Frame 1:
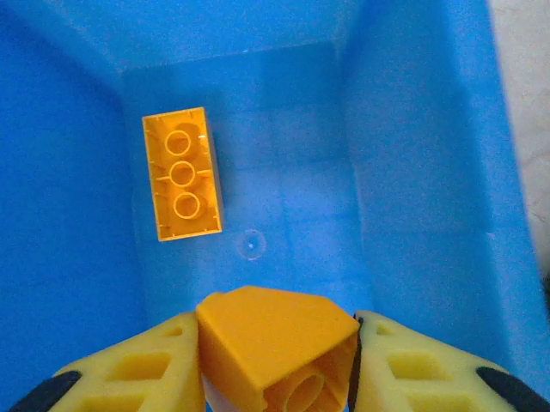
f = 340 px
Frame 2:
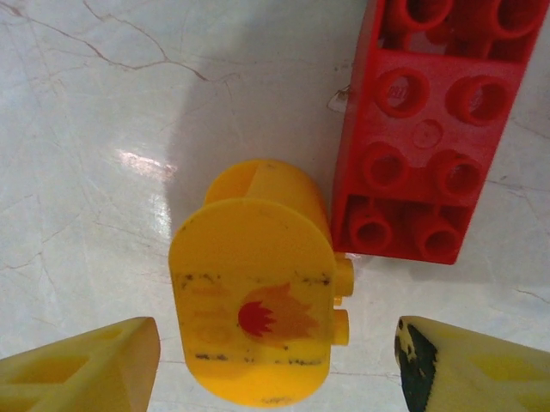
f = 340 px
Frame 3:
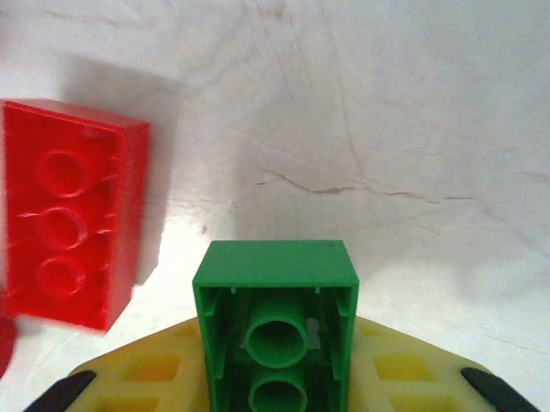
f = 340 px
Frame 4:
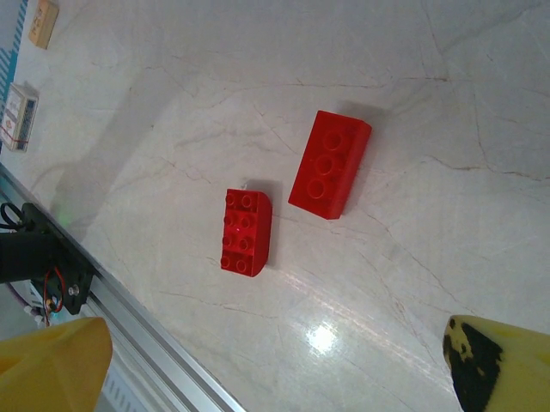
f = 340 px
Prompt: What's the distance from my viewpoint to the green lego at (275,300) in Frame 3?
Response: 71 mm

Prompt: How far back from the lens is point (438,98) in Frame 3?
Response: 99 mm

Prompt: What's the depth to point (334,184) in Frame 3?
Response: 108 mm

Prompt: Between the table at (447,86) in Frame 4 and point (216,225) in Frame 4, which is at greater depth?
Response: point (216,225) in Frame 4

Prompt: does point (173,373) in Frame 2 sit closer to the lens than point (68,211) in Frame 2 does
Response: no

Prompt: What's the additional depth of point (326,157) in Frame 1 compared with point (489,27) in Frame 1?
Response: 108 mm

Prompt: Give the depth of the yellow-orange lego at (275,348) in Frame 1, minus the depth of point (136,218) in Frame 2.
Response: -35 mm

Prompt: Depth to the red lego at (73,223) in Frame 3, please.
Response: 95 mm

